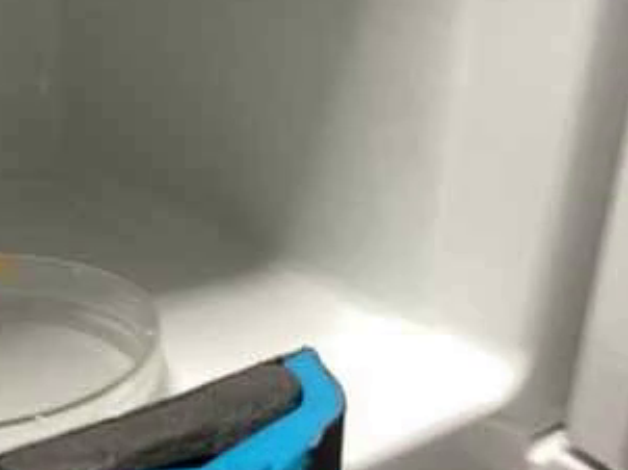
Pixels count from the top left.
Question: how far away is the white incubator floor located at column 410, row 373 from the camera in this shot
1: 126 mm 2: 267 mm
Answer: 2

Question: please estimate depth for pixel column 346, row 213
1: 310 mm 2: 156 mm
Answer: 1

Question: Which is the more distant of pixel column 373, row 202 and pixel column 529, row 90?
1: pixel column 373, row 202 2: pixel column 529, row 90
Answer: 1

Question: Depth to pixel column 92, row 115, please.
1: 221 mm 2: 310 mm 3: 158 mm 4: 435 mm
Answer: 4

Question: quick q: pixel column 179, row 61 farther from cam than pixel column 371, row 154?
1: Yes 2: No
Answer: 1

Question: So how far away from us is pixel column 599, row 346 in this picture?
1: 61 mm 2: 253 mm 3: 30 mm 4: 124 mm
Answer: 2

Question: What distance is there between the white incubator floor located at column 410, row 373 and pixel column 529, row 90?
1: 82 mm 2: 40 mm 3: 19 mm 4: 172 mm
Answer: 1

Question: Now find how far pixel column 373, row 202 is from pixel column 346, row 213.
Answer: 14 mm.

